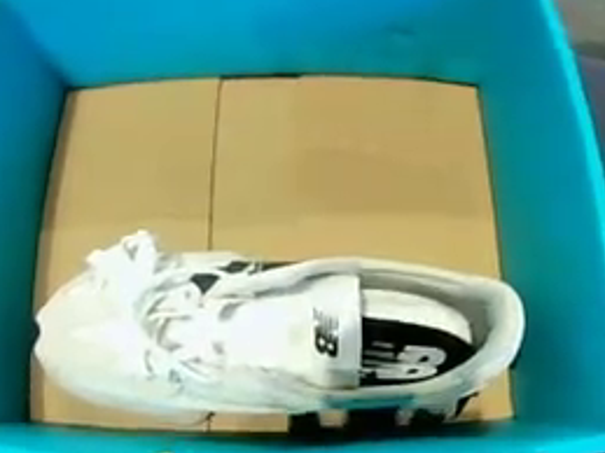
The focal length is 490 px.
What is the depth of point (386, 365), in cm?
28.5
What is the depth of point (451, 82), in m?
0.378
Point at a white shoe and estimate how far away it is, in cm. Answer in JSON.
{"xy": [279, 337], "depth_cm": 22.6}
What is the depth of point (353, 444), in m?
0.232
